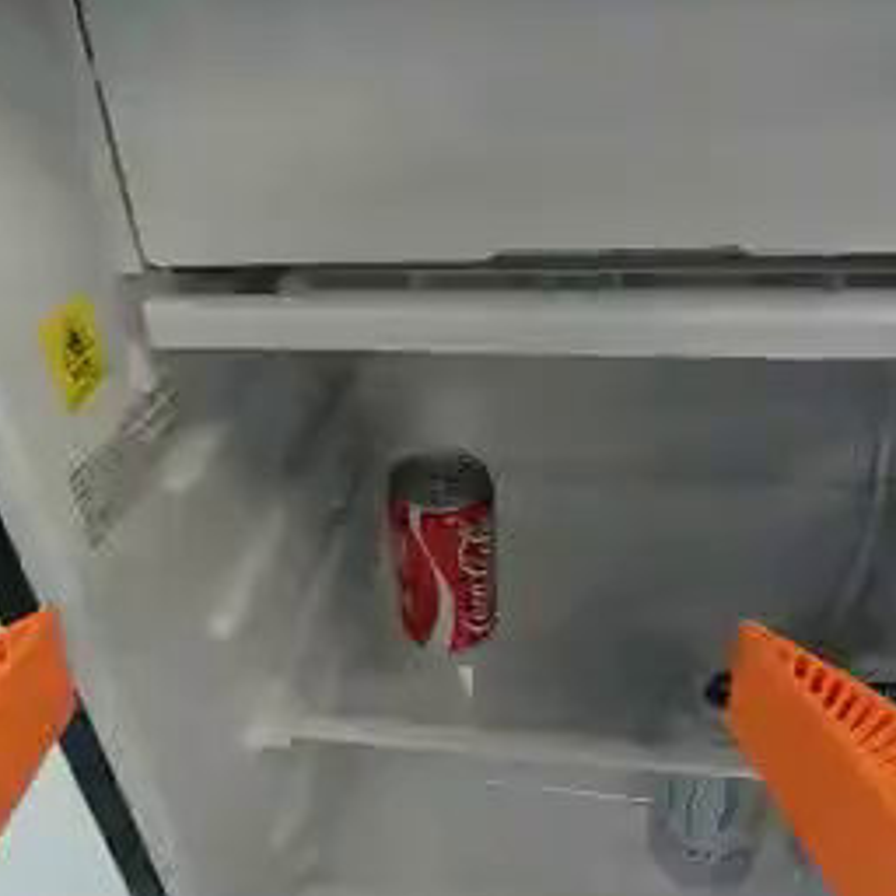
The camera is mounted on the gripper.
the fridge near (691, 40) z-depth: 23.1 centimetres
direct distance the fridge near (691, 40)–the red can near (446, 551): 27.8 centimetres
the red can near (446, 551) span: 11.0 centimetres
true width of the red can near (446, 551): 5.5 centimetres
